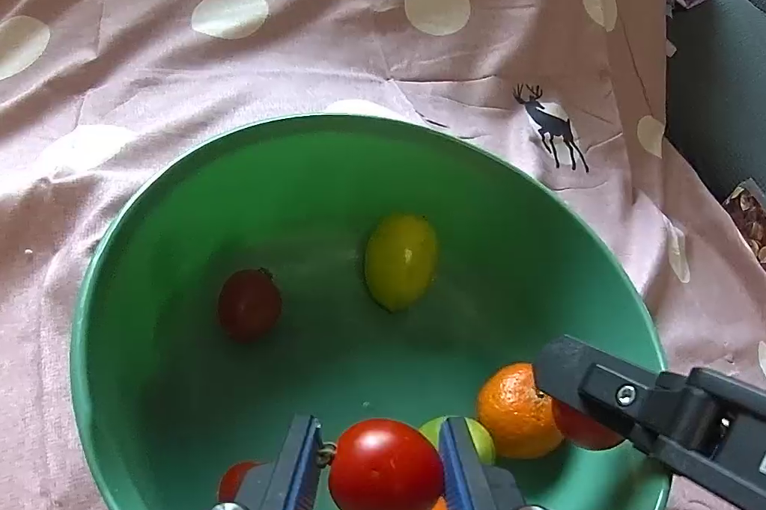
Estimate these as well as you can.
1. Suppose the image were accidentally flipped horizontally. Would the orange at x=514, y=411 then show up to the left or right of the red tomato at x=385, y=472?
Left
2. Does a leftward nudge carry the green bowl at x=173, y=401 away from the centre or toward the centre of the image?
Away from the centre
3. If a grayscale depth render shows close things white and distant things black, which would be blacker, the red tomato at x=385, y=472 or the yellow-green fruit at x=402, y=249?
The yellow-green fruit
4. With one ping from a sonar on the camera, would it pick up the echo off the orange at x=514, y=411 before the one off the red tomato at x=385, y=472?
No
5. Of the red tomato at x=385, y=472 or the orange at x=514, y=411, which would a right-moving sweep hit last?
The orange
